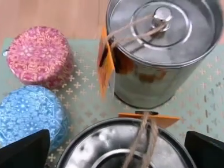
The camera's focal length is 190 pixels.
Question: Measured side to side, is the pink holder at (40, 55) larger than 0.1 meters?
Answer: No

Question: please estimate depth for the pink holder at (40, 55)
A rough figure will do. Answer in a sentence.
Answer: It's roughly 0.18 meters from the lens.

